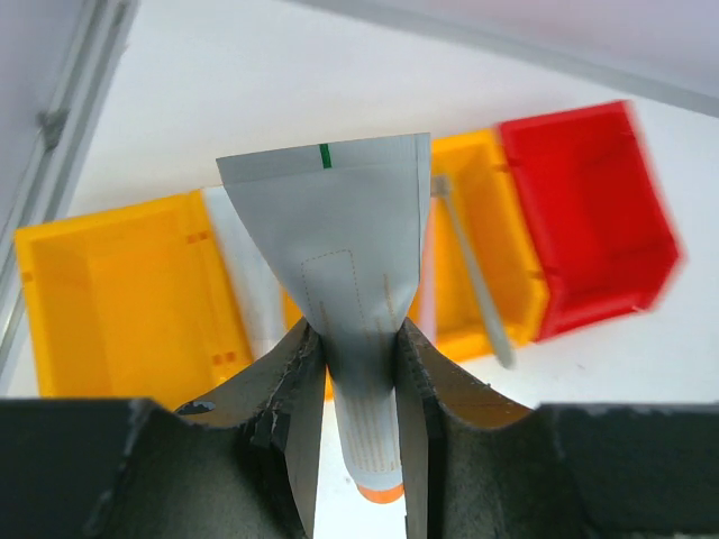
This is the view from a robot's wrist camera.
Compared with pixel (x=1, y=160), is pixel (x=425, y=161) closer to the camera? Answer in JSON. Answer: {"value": true}
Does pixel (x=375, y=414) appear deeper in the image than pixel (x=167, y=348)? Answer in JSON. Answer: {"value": false}
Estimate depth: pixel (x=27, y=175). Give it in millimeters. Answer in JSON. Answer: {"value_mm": 402}
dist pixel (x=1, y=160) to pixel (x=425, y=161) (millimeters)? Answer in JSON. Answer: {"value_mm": 442}
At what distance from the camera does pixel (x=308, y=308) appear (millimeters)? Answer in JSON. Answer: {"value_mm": 120}
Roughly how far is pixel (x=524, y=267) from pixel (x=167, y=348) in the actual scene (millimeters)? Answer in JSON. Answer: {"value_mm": 300}
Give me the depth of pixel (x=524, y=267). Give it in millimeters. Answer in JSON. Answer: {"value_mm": 340}
